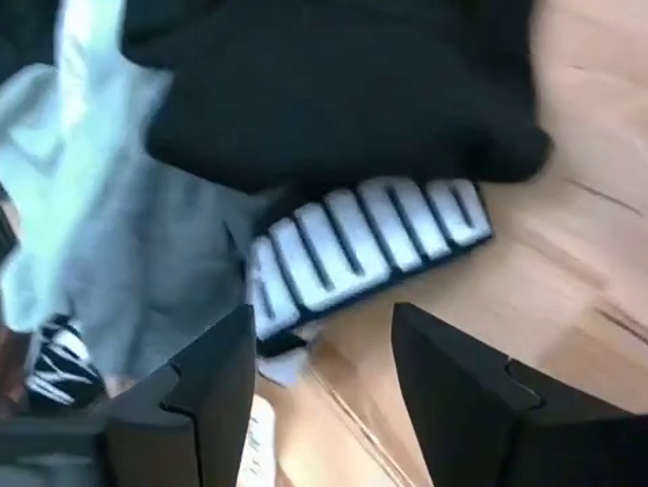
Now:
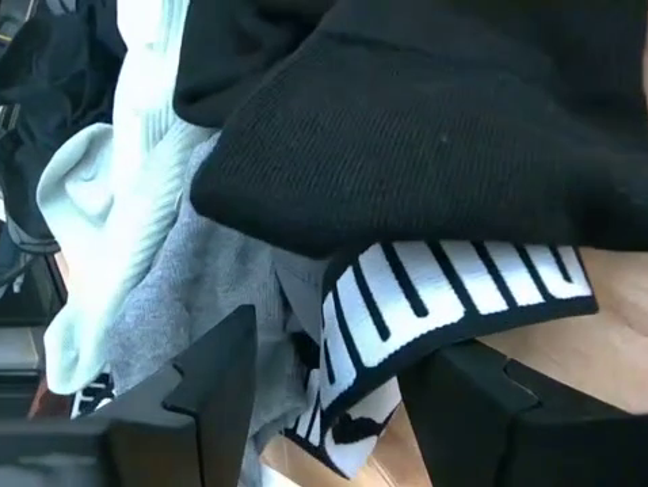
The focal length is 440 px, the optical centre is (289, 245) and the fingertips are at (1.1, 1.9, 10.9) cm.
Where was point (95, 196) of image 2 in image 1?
[42, 139]
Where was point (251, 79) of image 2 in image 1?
[196, 22]
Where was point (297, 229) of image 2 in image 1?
[236, 171]
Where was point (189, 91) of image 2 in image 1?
[136, 32]
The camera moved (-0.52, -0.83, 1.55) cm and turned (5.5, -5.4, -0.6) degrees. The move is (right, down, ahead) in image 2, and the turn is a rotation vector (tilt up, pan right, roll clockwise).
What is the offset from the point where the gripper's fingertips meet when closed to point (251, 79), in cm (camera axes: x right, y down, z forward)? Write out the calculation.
Match in image 1: (196, 22)
Lens distortion: small
Without the rotation = (196, 22) rotated by (-5.5, 5.4, 0.6) degrees = (244, 75)
Parallax in x = 244 − 251 = -7 px, too small to triangulate
Depth by eye ≈ 16.5 cm
Right of the camera = (x − centre x) × depth / focal length = (251 − 289) × 16.5 / 440 = -1.4 cm
Down from the camera = (y − centre y) × depth / focal length = (79 − 245) × 16.5 / 440 = -6.2 cm
From the fingertips = (right, down, depth) − fingertips = (-1.4, -6.2, 16.5) − (1.1, 1.9, 10.9) = (-2.5, -8.1, 5.6) cm
Is that point where the fingertips would close? no
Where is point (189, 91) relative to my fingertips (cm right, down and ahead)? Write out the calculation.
Match in image 1: (136, 32)
Lens distortion: small
Without the rotation = (136, 32) rotated by (-5.5, 5.4, 0.6) degrees = (188, 86)
Parallax in y = 86 − 91 = -5 px, too small to triangulate
Depth by eye ≈ 17.9 cm
Right of the camera = (x − centre x) × depth / focal length = (189 − 289) × 17.9 / 440 = -4.1 cm
Down from the camera = (y − centre y) × depth / focal length = (91 − 245) × 17.9 / 440 = -6.3 cm
From the fingertips = (right, down, depth) − fingertips = (-4.1, -6.3, 17.9) − (1.1, 1.9, 10.9) = (-5.2, -8.2, 7.0) cm
Is that point where the fingertips would close? no
